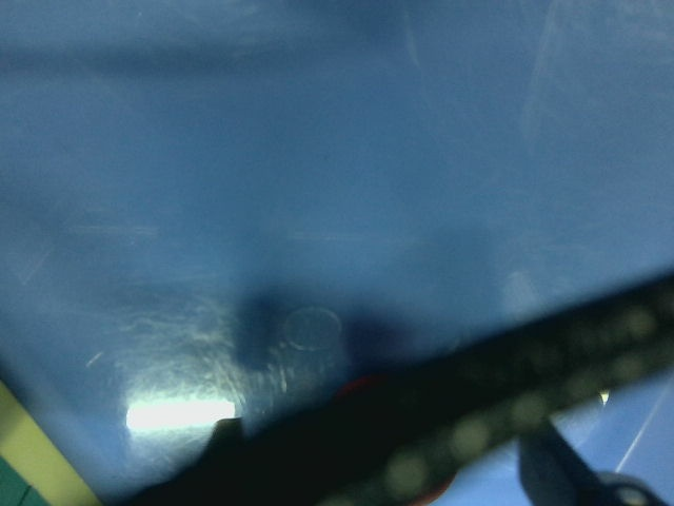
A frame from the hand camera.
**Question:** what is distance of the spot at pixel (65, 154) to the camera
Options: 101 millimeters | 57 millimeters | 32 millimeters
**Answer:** 101 millimeters

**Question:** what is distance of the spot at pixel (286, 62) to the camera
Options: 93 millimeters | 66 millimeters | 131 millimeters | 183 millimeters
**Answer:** 93 millimeters

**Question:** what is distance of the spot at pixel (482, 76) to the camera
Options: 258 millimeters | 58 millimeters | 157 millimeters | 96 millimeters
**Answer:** 96 millimeters

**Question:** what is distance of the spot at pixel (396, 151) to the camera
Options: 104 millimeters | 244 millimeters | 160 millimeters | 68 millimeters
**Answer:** 104 millimeters

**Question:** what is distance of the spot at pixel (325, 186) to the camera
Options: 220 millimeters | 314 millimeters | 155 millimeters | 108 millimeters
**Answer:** 108 millimeters

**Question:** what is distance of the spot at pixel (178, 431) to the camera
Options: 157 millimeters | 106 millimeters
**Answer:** 157 millimeters

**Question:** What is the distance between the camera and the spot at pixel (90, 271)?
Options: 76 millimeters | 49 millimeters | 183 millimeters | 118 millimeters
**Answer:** 118 millimeters

